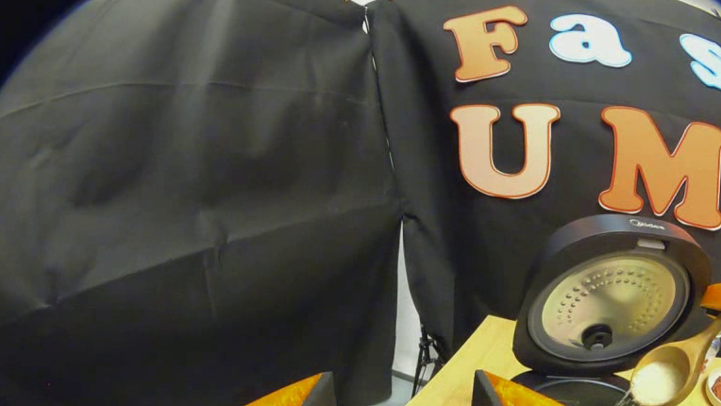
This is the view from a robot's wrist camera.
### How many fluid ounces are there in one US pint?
There are 16 US fluid ounces in one US pint.

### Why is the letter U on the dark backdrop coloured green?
The letter U is not green; it is orange.

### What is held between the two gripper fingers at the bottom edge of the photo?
Nothing is held between the gripper fingers.

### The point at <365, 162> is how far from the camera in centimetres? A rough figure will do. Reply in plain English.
The point at <365, 162> is at a depth of 97 cm.

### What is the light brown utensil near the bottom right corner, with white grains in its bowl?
It is a wooden spoon.

